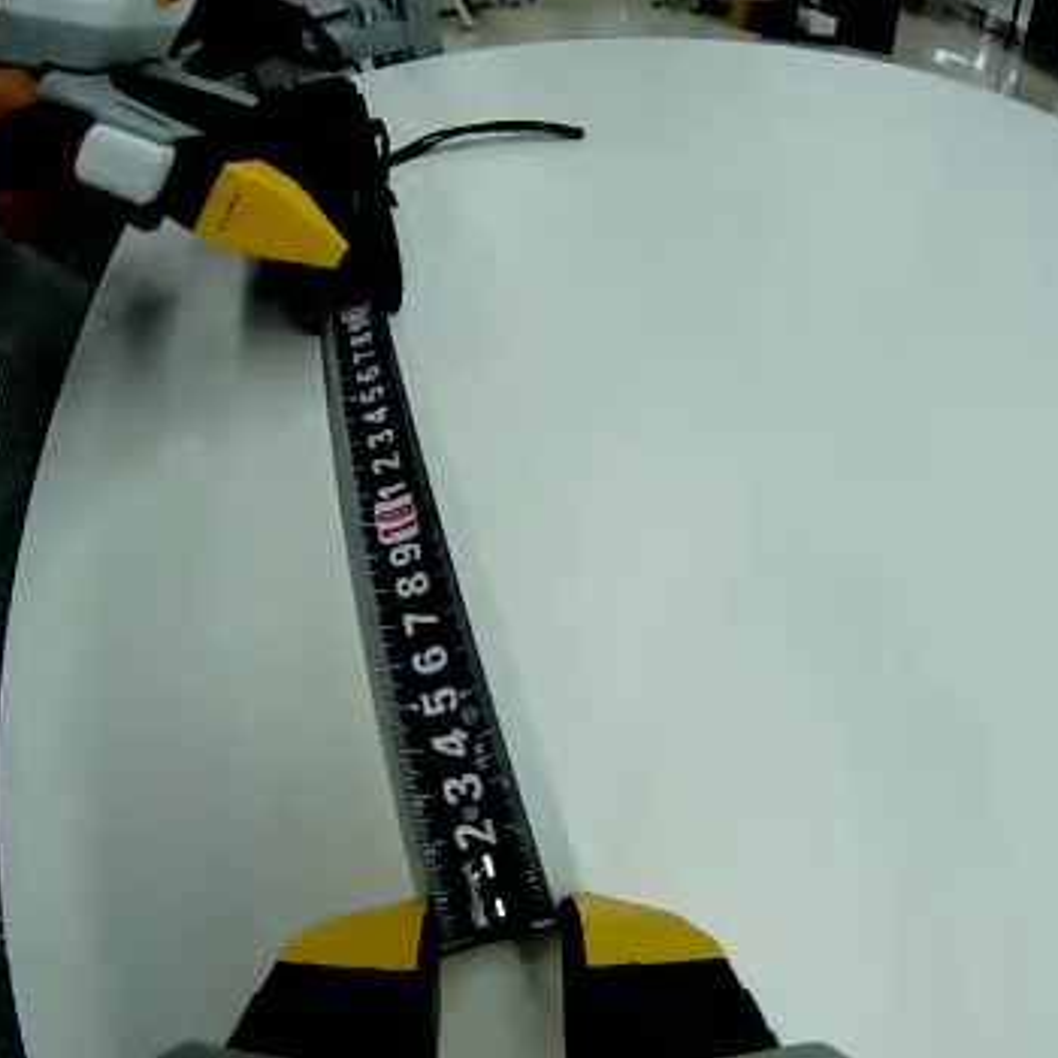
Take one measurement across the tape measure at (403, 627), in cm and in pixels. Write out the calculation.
True size ≈ 2.4 cm
Opposite edges: (367, 638), (463, 610)
Size in pixels = √((463 − 367)² + (638 − 610)²) = 100 px
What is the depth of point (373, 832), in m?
0.139
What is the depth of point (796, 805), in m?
0.133
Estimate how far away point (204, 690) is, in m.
0.158
